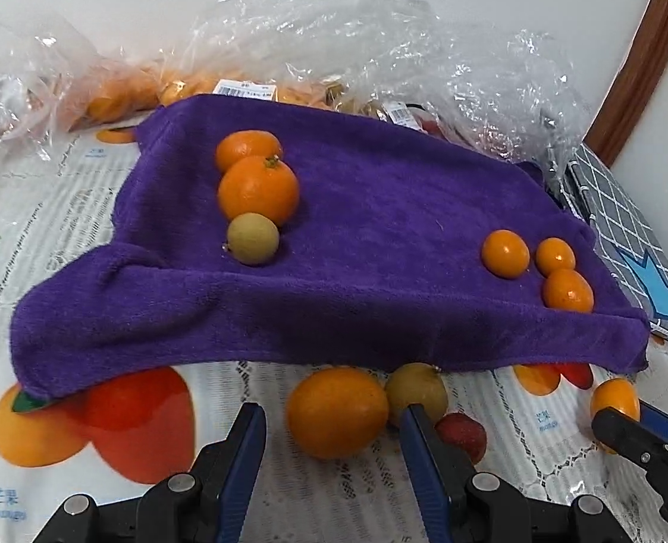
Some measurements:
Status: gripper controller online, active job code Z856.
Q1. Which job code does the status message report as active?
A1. The active job code is Z856.

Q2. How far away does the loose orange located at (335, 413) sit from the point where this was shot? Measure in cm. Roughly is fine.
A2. Its depth is about 11 cm.

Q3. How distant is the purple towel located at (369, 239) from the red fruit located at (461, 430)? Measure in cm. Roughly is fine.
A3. approx 13 cm

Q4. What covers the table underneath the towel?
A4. A white tablecloth with printed fruit

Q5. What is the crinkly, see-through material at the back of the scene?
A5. It is clear plastic bags or wrapping.

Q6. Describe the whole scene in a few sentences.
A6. A purple towel is spread over a table with a printed cover, and several orange fruits and a small tan one rest on it. More fruit, including a dark red one, sits in front of the towel near black gripper fingers. Clear plastic bags, some with orange fruit inside, are piled up behind.

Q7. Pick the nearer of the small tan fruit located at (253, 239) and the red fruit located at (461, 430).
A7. The red fruit is the nearer one.

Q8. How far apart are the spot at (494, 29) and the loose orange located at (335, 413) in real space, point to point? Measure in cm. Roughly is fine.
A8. I'd say 38 cm.

